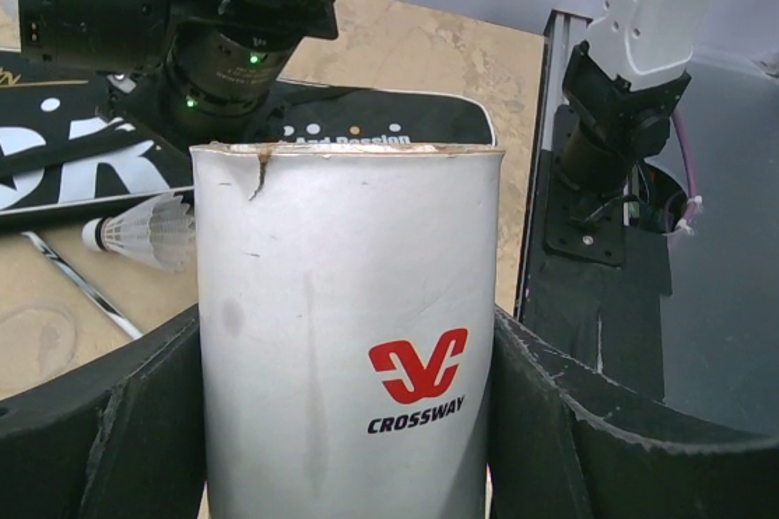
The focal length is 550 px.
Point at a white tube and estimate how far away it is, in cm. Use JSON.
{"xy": [347, 256], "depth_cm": 8.6}
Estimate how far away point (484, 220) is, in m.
0.10
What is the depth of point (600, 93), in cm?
42.0
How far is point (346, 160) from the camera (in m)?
0.08
